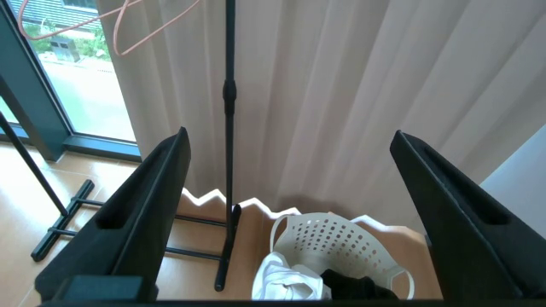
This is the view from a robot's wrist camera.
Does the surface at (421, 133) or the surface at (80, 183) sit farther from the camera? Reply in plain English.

The farther one is the surface at (80, 183).

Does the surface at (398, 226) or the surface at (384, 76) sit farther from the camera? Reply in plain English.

The farther one is the surface at (398, 226).

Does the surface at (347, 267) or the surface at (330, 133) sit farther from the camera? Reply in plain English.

The farther one is the surface at (347, 267).

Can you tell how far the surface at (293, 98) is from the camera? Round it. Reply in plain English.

It's about 0.92 m away.

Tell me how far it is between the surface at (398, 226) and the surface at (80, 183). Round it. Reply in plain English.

I get 1.63 m.

